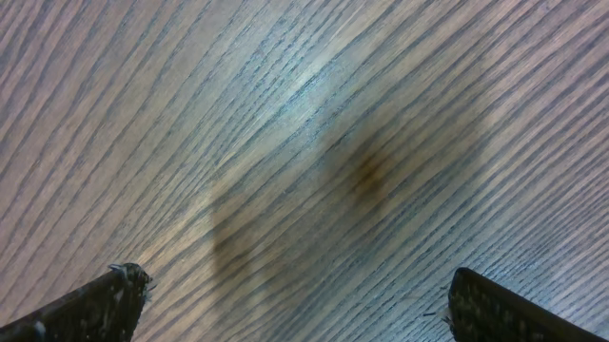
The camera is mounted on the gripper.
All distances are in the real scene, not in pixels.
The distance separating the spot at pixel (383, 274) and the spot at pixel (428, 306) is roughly 2.5cm.
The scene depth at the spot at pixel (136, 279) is 8.9cm.
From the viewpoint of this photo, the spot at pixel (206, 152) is 14.6cm away.
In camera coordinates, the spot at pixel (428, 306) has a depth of 13.8cm.
